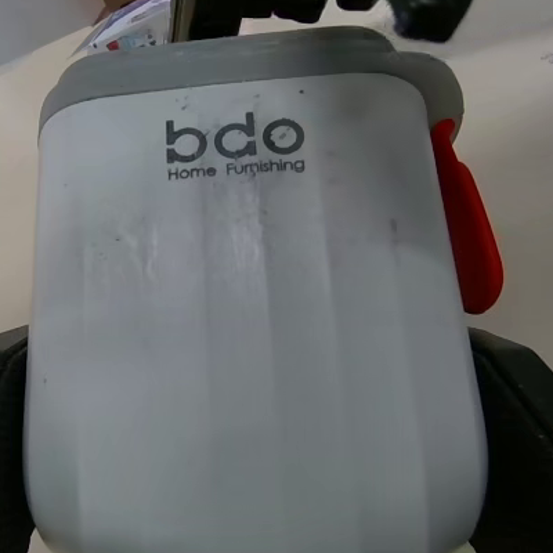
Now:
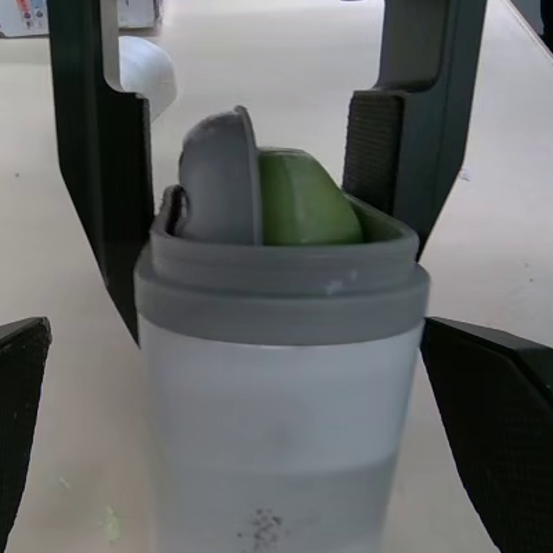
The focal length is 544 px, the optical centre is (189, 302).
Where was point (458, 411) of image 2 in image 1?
on the gripper
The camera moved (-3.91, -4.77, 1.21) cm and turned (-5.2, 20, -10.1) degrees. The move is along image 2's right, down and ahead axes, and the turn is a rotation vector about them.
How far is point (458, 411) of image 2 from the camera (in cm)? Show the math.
In image 1: it moves with the camera, so can't triangulate
Depth ≈ 8.8 cm
